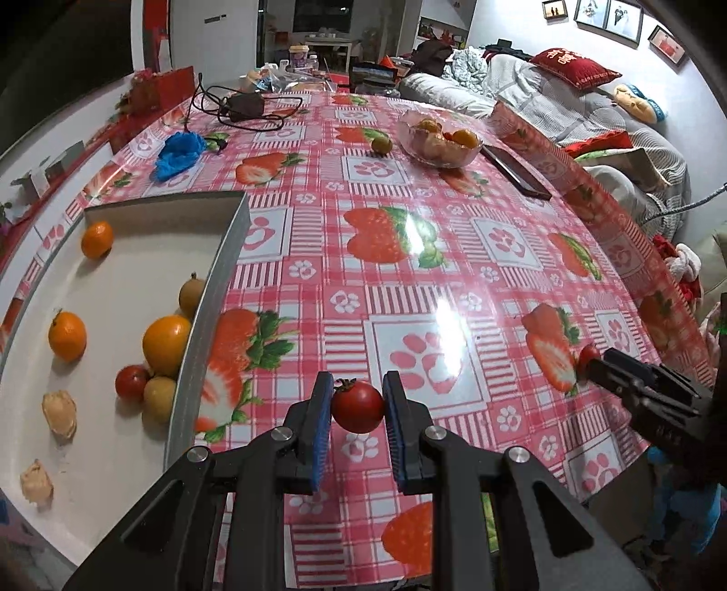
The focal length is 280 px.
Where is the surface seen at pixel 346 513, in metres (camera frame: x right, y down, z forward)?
(-0.005, 0.101, 0.113)

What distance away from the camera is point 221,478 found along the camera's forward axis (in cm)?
6.1

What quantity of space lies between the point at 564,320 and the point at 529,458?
20.4 centimetres

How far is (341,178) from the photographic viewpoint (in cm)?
27.9

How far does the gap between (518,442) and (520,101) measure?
223.5 centimetres

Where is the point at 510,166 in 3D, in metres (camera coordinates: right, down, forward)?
(0.264, -0.247, 0.378)

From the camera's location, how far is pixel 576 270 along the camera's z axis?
0.831ft

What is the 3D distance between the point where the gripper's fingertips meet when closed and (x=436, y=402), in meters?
0.06

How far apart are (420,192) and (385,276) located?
0.462ft

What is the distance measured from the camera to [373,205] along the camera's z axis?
0.26 metres

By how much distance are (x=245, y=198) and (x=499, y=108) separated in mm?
709

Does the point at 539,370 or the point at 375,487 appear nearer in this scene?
the point at 375,487

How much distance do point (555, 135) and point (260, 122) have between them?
67.70 inches

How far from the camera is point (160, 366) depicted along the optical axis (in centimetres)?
11.8

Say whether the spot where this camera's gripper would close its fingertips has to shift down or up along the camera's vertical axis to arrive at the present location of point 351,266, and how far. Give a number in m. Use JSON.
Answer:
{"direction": "up", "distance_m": 0.067}

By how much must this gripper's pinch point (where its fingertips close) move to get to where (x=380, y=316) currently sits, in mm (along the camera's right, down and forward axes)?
(16, -31, 53)

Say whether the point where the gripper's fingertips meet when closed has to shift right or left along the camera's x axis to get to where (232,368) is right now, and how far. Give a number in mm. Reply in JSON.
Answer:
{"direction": "left", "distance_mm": 73}

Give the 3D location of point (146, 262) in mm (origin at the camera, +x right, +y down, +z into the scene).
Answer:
(-176, -41, 183)

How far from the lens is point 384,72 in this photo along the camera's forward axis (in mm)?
759

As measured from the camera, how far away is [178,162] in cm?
27.0

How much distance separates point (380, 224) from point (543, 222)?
238 millimetres

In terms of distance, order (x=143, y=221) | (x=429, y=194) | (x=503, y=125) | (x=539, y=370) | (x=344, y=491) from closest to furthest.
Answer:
(x=344, y=491)
(x=539, y=370)
(x=143, y=221)
(x=429, y=194)
(x=503, y=125)

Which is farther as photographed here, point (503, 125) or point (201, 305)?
point (503, 125)

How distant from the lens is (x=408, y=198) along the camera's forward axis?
27.2 centimetres

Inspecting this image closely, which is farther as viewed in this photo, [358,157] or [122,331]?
[358,157]

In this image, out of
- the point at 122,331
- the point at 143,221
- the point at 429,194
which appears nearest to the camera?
the point at 122,331

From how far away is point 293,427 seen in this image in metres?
0.08
